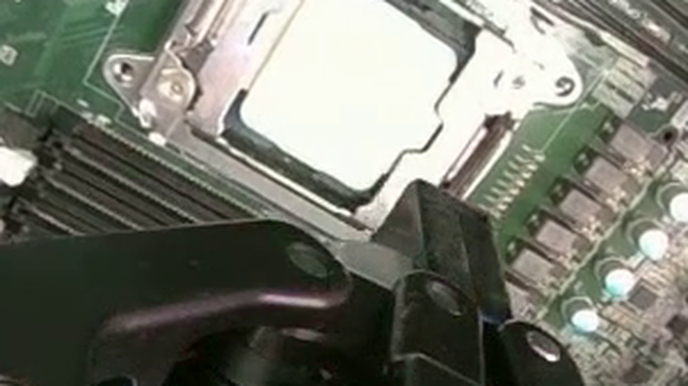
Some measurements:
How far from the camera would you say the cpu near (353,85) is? It's roughly 22.0 cm from the lens.
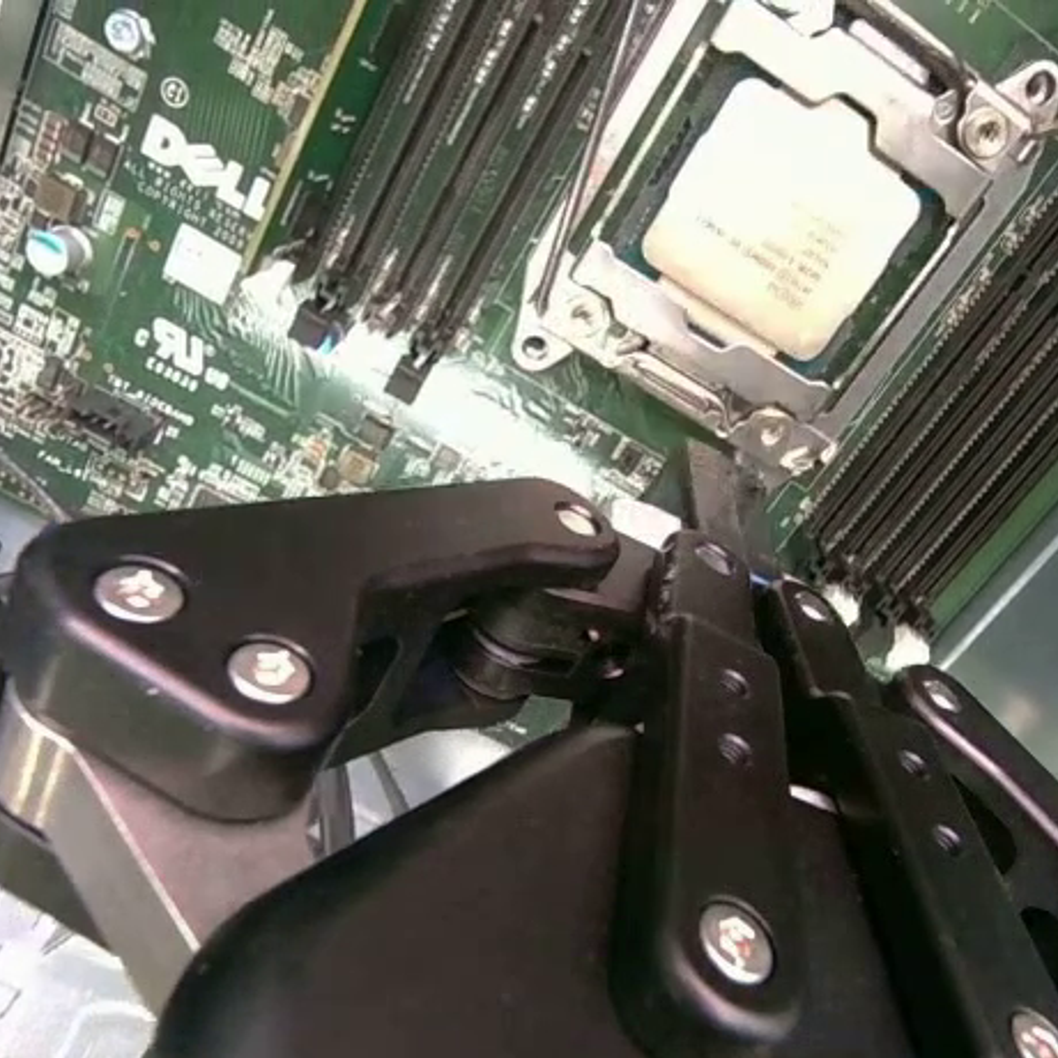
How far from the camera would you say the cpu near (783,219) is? It's roughly 17.6 cm from the lens.
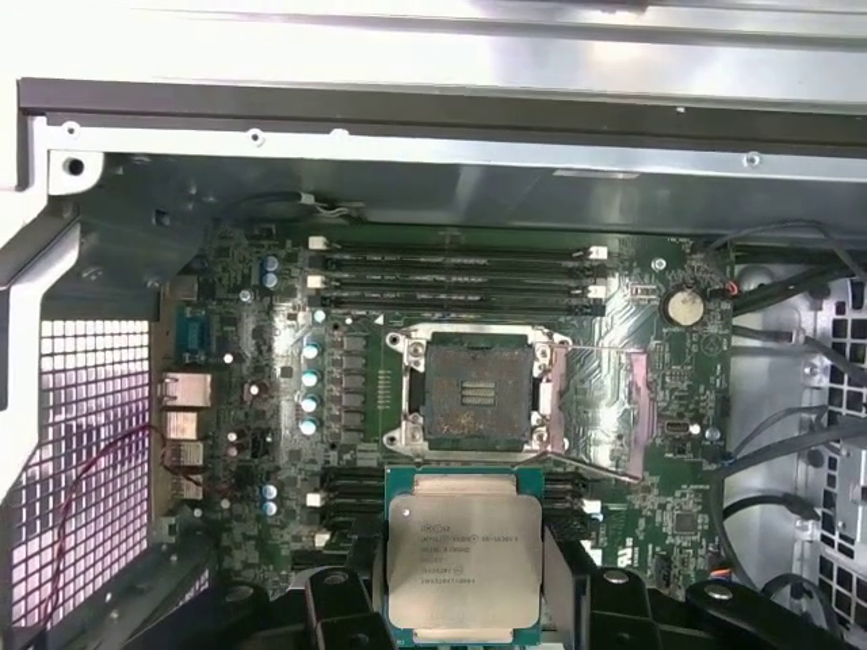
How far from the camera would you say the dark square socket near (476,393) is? It's roughly 29.8 cm from the lens.
